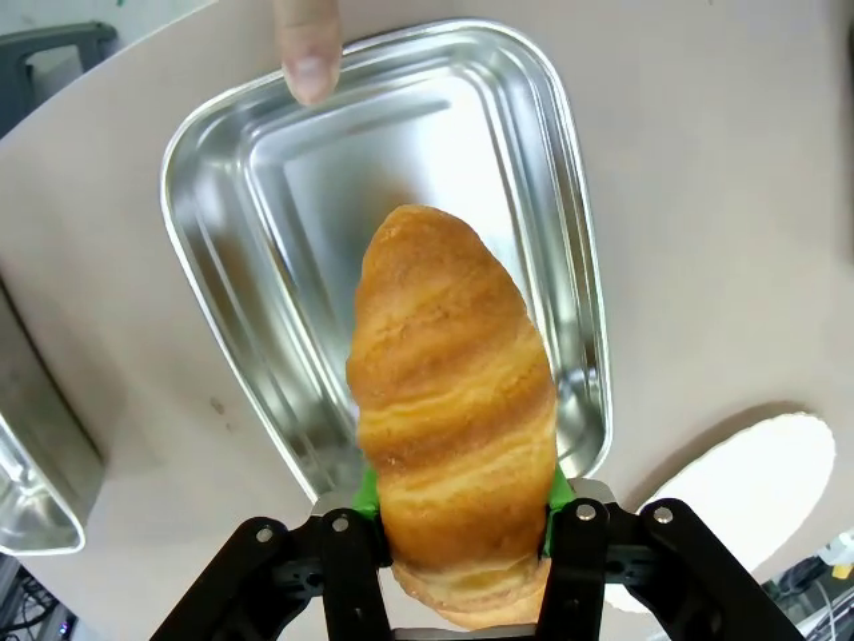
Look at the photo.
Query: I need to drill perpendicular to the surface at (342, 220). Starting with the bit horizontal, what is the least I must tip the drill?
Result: 89°.
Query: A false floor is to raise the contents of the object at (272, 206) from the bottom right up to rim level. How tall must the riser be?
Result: 5 centimetres.
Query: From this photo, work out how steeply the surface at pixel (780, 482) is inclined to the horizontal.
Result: 4°.
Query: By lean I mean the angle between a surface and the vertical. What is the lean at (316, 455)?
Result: 5°.
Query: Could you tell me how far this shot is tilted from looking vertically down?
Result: 26°.
